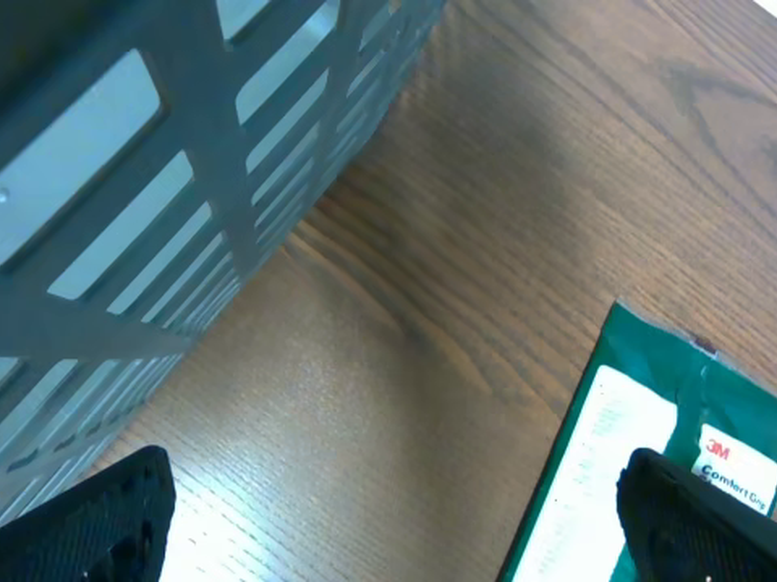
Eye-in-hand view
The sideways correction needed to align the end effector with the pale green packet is 16 centimeters to the right.
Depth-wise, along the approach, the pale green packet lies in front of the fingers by 17 centimeters.
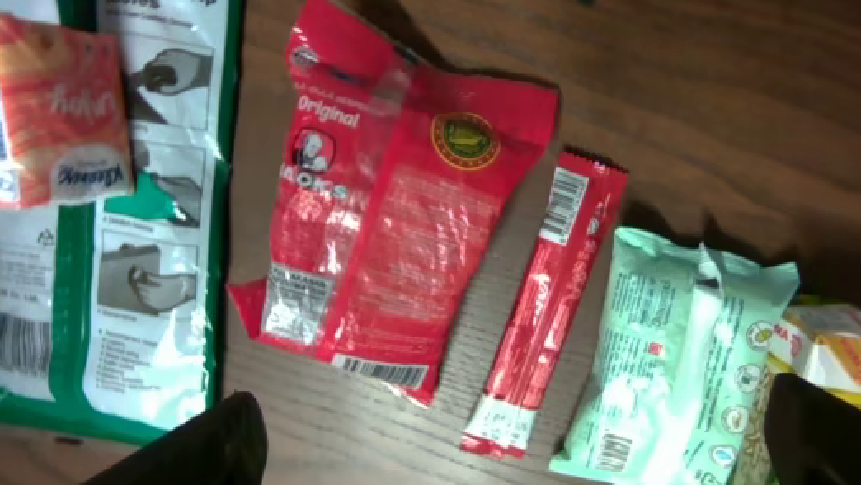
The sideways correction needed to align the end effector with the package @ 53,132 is 18 centimeters to the left.
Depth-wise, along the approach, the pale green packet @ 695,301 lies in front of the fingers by 12 centimeters.
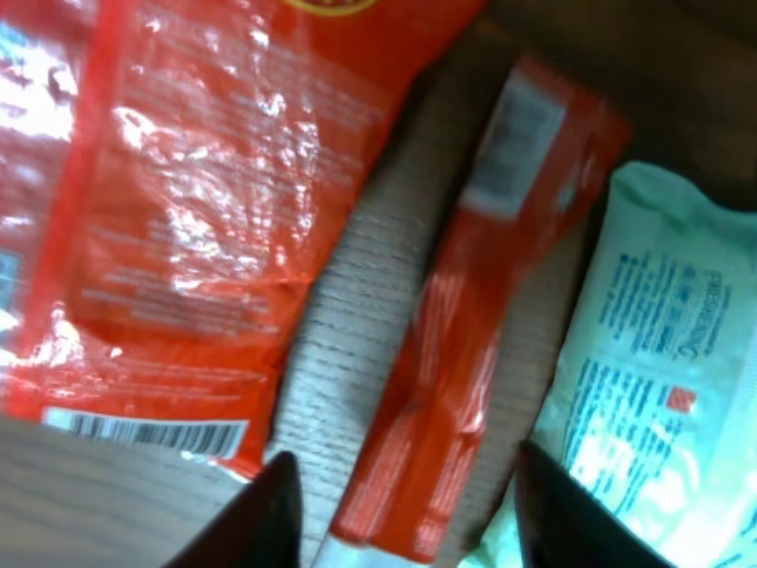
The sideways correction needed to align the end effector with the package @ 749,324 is 8 centimeters to the right.
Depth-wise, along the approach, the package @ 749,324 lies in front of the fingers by 3 centimeters.
